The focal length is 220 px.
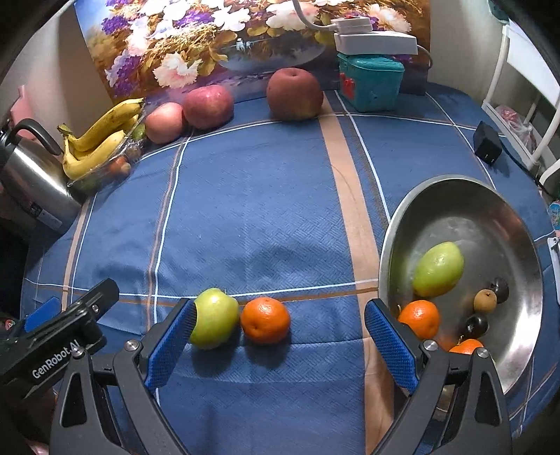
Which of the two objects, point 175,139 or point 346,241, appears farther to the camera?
point 175,139

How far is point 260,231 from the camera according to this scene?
198mm

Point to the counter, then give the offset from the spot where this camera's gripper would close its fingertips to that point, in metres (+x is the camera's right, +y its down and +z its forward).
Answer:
(266,210), offset (-0.014, -0.066, 0.077)

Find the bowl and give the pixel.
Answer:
(490,216)

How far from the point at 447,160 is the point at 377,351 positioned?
24.8cm

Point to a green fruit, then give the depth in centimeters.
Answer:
(215, 319), 14.2 centimeters

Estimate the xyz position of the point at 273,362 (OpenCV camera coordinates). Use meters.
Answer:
(-0.005, 0.097, 0.152)

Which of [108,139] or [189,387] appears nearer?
[189,387]

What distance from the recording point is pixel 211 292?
154 millimetres

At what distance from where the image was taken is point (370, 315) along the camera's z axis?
0.108 meters

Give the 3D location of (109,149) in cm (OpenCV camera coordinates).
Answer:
(-26.5, -14.2, 23.5)

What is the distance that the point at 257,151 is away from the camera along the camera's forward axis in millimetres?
242

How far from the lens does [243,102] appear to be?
1.010 feet

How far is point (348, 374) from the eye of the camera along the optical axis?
5.44 inches

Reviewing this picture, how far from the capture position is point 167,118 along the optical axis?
0.254m

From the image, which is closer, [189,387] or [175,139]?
[189,387]

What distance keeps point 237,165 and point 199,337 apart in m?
0.189

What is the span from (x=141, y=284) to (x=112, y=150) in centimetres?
22.1

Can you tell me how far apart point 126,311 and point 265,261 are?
0.170m

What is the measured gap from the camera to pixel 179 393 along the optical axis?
147mm
